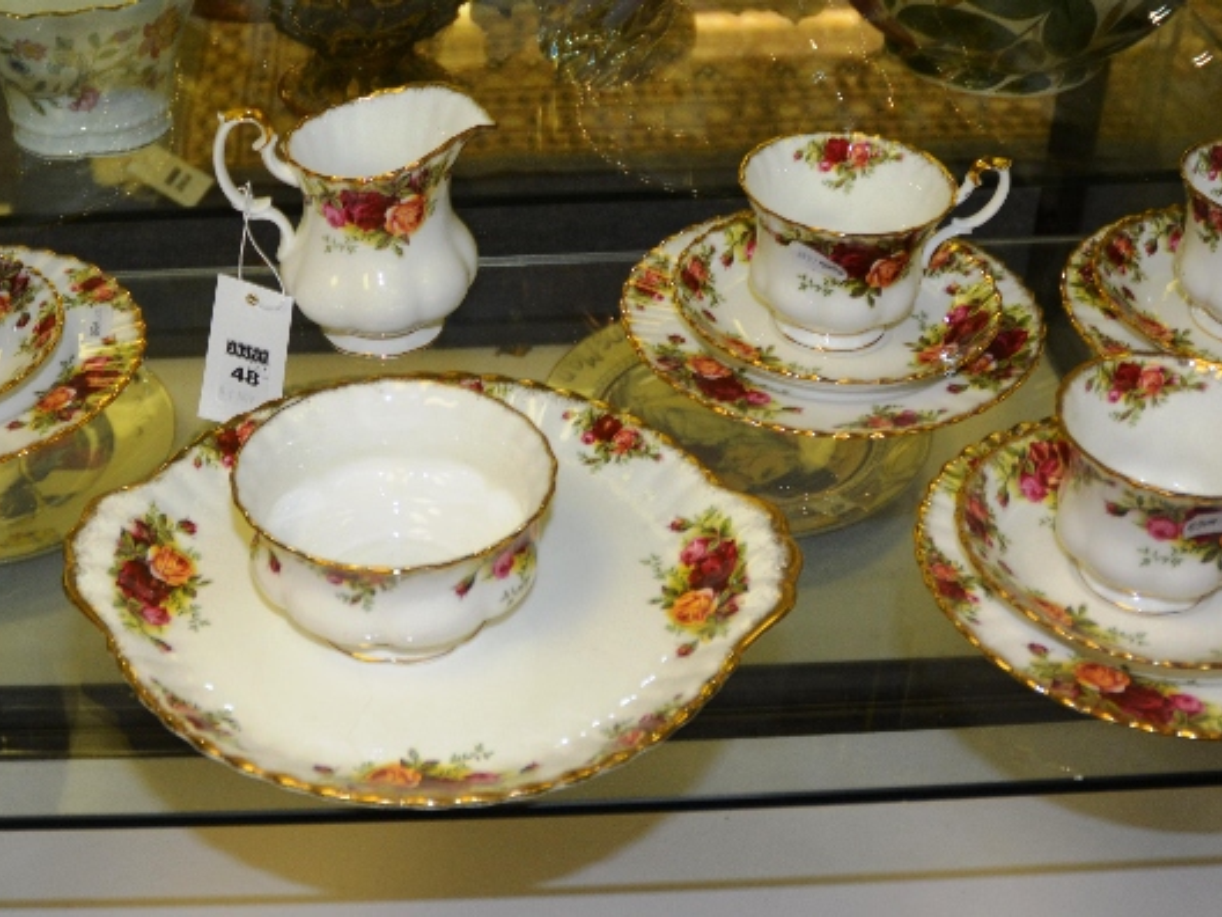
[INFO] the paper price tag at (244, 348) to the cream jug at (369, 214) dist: 8 cm.
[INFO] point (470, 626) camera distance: 89 cm.
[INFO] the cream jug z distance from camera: 102 cm.
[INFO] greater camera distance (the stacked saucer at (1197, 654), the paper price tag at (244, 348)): The paper price tag.
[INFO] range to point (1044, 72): 117 cm.
